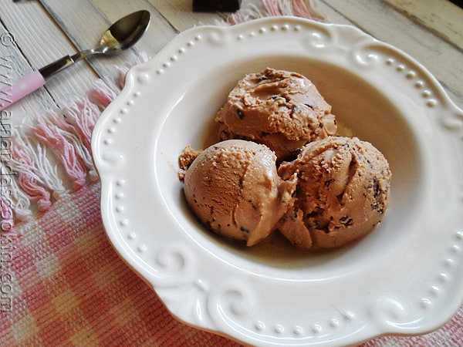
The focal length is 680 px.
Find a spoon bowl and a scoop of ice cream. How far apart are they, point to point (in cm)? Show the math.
Spoon bowl: pixel (125, 32), depth ≈ 43.9 cm
Scoop of ice cream: pixel (275, 112), depth ≈ 35.8 cm
Offset in the image plane ≈ 10.9 cm
Depth offset = 43.9 − 35.8 = 8.1 cm
Distance = √(offset in the image plane² + depth offset²) = √(10.9² + 8.1²) = 13.6 cm
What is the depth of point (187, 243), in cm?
32.0
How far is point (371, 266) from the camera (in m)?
0.317
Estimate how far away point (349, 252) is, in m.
0.340
